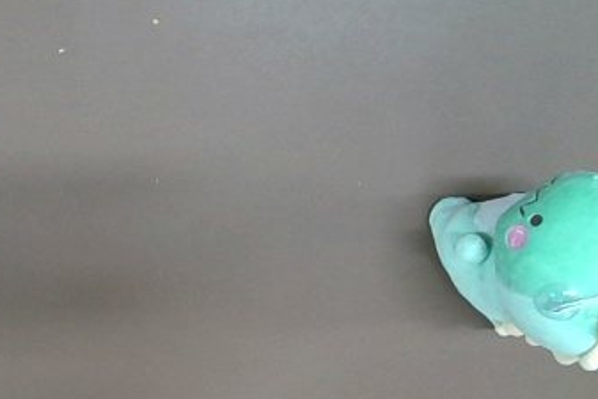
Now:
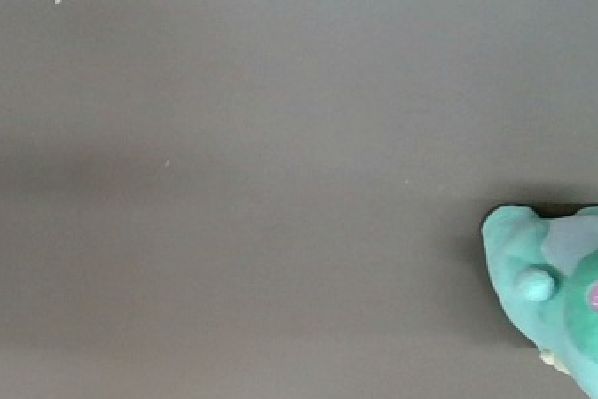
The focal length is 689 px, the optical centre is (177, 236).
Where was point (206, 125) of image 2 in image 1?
[187, 145]
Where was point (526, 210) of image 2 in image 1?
[462, 199]
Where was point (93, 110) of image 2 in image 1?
[92, 139]
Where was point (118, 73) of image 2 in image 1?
[112, 107]
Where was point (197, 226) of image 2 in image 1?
[186, 234]
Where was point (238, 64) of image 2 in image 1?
[210, 93]
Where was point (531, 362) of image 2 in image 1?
[493, 344]
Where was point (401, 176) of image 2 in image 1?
[355, 179]
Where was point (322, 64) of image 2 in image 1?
[278, 89]
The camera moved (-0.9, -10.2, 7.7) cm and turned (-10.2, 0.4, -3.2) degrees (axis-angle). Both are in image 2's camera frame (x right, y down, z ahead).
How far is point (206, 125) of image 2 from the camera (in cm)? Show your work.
Match in image 1: (187, 145)
Lens distortion: small
Without the rotation = (187, 145) rotated by (10.2, -0.4, 3.2) degrees = (191, 16)
Disparity in y = 16 - 125 = -109 px
Pixels from centre = 16 - 236 = -220 px
Depth = (focal length * move down - pixels from centre * move ahead) / disparity = (689 * (-10.2) - (-220) * 7.7) / (-109) = (-7027.8 - (-1694)) / (-109) = -5333.8 / (-109) = 48.9 cm
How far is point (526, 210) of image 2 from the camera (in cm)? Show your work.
Match in image 1: (462, 199)
Lens distortion: small
Without the rotation = (462, 199) rotated by (10.2, -0.4, 3.2) degrees = (468, 90)
Disparity in y = 90 - 210 = -120 px
Pixels from centre = 90 - 236 = -146 px
Depth = (focal length * move down - pixels from centre * move ahead) / disparity = (689 * (-10.2) - (-146) * 7.7) / (-120) = (-7027.8 - (-1124.2)) / (-120) = -5903.6 / (-120) = 49.2 cm
